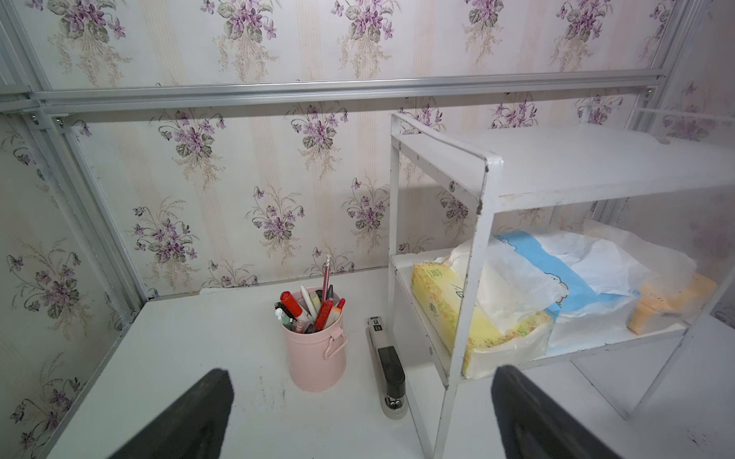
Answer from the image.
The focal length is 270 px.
**Question:** depth check: the pink pen cup at <313, 356> vs pixel <174, 145>, which is farther
**Answer:** pixel <174, 145>

**Question:** The stapler at <390, 369> is it farther from camera than pixel <479, 191>? Answer yes or no.
**Answer:** Yes.

**Question:** Which of pixel <675, 428> and pixel <95, 285> is at the front, depth-wise?
**Answer:** pixel <675, 428>

**Question:** How far does pixel <155, 294> lie from the point of view of this shot in inches? Round it.
**Answer:** 24

**Question:** How far is pixel <57, 116> from me, looking through this camera in inches? Round it.
**Answer:** 16

**Question:** need distance the stapler at <390, 369> to the pink pen cup at <313, 356>
I need it in inches. Round it.
**Answer:** 4

